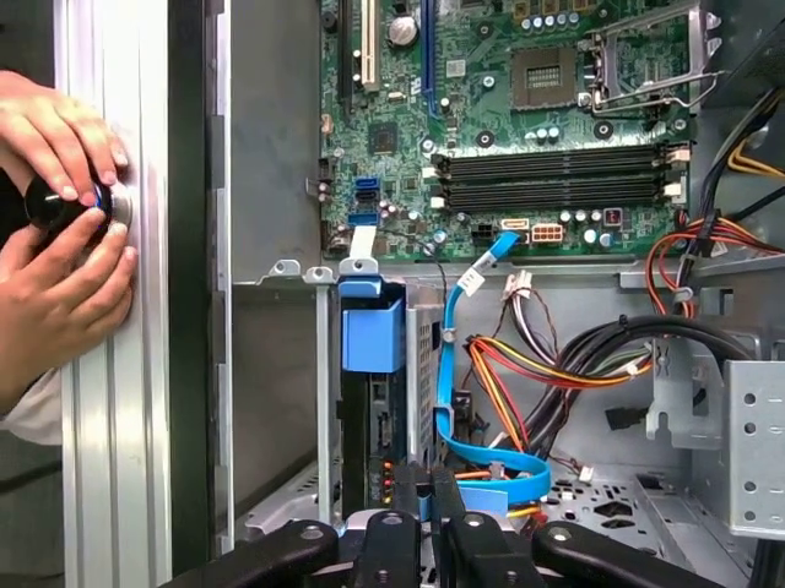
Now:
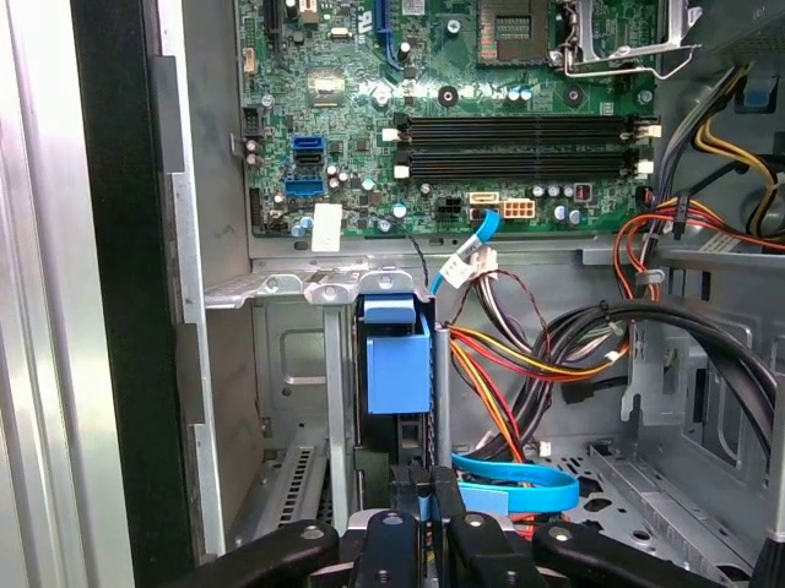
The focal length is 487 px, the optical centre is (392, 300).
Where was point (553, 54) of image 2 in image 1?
[582, 95]
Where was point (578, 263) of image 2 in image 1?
[618, 287]
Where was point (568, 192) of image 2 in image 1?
[596, 217]
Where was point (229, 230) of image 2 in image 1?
[299, 251]
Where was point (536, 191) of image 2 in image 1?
[564, 216]
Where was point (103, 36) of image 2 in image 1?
[183, 106]
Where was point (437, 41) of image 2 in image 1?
[476, 94]
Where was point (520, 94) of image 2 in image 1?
[549, 132]
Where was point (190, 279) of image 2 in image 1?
[223, 259]
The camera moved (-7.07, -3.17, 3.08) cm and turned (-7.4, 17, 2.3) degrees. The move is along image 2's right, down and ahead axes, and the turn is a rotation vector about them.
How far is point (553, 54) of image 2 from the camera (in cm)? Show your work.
In image 1: (582, 95)
Lens distortion: small
With the camera's turn undone = (582, 95) rotated by (7.4, -17, -2.3) degrees = (426, 28)
Parallax in x = 426 - 553 = -127 px
Pixels from centre = 426 - 392 = 34 px
Depth = (focal length × move right - pixels from centre × move ahead) / parallax = (487 × (-7.07) - 34 × 3.08) / (-127) = (-3443.09 - 104.72) / (-127) = -3547.81 / (-127) = 27.9 cm
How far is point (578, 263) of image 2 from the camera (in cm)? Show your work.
In image 1: (618, 287)
Lens distortion: small
With the camera's turn undone = (618, 287) rotated by (7.4, -17, -2.3) degrees = (459, 221)
Parallax in x = 459 - 578 = -119 px
Pixels from centre = 459 - 392 = 67 px
Depth = (focal length × move right - pixels from centre × move ahead) / parallax = (487 × (-7.07) - 67 × 3.08) / (-119) = (-3443.09 - 206.36) / (-119) = -3649.45 / (-119) = 30.7 cm
